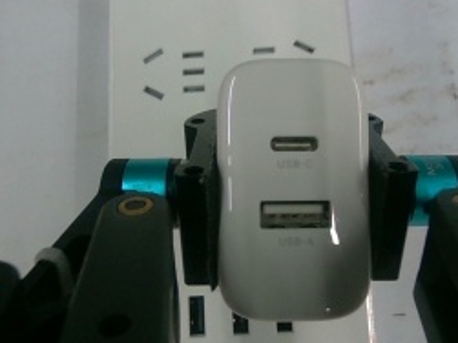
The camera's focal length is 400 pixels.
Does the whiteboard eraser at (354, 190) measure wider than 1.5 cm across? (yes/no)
I can't see the whiteboard eraser here.
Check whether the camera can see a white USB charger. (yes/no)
Yes
